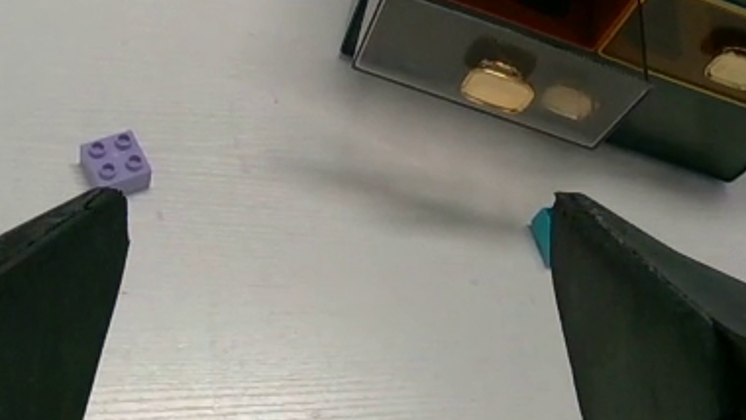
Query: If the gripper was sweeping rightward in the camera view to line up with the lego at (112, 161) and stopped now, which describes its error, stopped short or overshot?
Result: overshot
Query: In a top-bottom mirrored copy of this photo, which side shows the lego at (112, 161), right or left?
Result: left
